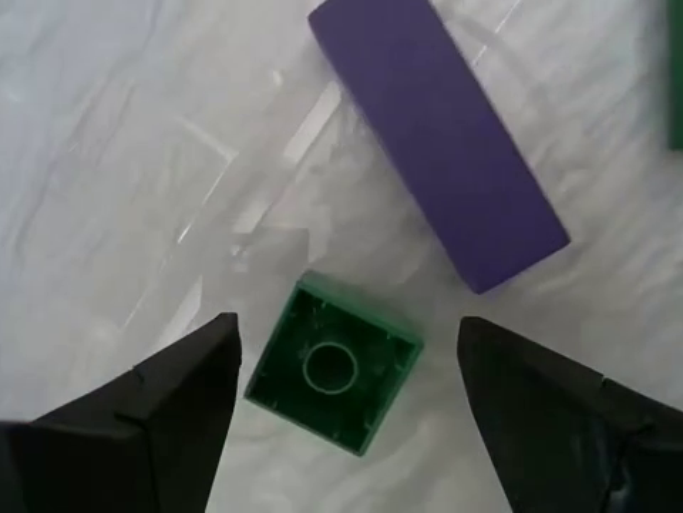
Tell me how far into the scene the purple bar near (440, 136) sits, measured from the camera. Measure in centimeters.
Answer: Estimated at 10.9 cm.
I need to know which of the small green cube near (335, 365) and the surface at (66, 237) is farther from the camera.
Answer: The surface at (66, 237).
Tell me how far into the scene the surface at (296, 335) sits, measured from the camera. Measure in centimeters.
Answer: 11.5 cm or so.
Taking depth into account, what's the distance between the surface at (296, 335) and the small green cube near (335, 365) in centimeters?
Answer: Roughly 1.2 cm in a straight line.
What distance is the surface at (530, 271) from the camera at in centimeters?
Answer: The camera is 12.8 cm from the surface at (530, 271).
